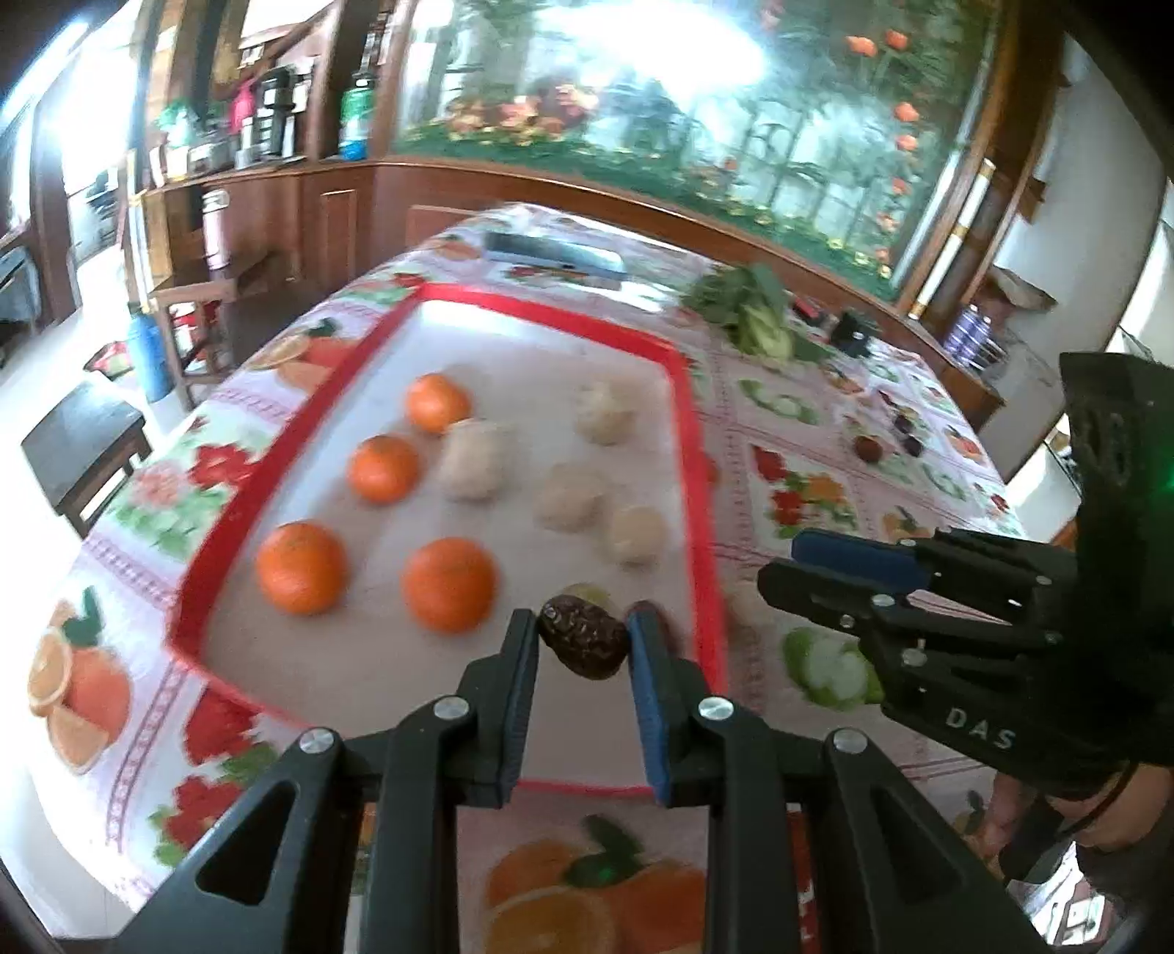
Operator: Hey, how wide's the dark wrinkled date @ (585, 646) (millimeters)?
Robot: 18 mm.
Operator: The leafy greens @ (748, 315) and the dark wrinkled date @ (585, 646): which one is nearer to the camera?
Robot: The dark wrinkled date.
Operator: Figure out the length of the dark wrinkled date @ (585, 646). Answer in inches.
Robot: 1.0 in.
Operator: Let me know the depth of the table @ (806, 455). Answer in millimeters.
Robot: 322 mm.
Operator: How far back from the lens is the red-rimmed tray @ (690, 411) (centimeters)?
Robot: 26.3 cm.
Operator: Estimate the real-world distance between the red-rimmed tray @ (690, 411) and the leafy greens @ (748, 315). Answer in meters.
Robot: 0.232 m.
